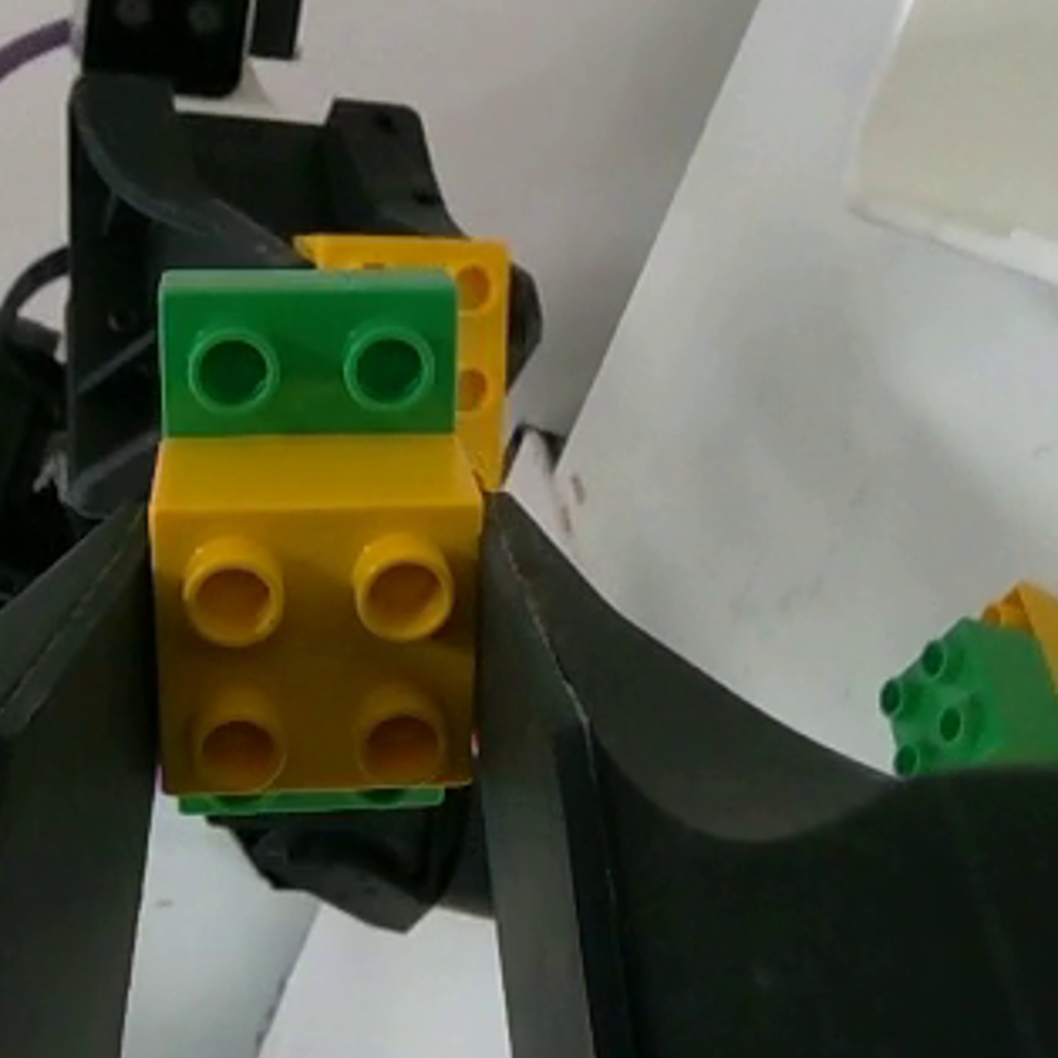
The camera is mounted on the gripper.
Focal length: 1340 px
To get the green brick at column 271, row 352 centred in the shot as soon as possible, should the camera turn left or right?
Left
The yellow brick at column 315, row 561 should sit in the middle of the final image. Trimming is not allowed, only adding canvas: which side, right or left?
Left
